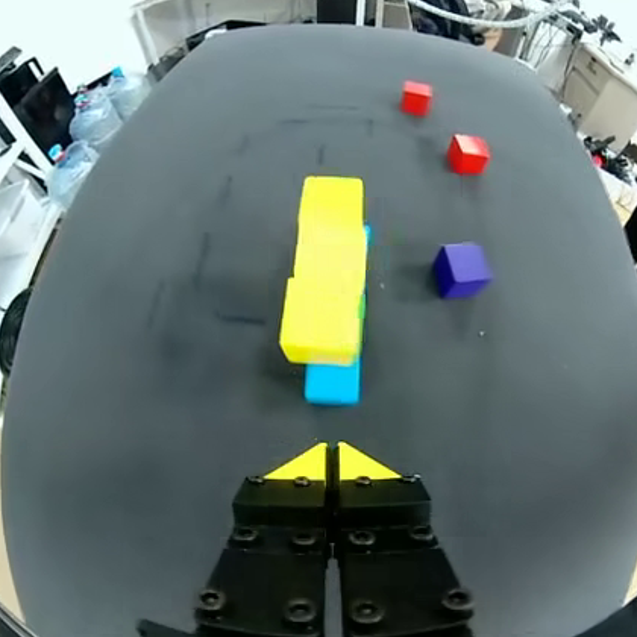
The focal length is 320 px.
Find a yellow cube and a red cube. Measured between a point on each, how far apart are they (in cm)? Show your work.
Yellow cube: at (322, 314), depth ≈ 13.1 cm
Red cube: at (470, 155), depth ≈ 24.9 cm
Difference across the image ≈ 20.6 cm
Depth difference = 24.9 - 13.1 = 11.8 cm
Total distance = √(difference across the image² + depth difference²) = √(20.6² + 11.8²) = 23.7 cm
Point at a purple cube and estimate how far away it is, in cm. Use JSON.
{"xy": [463, 273], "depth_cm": 20.4}
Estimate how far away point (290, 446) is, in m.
0.196
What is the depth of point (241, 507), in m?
0.068
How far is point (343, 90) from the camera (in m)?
0.325
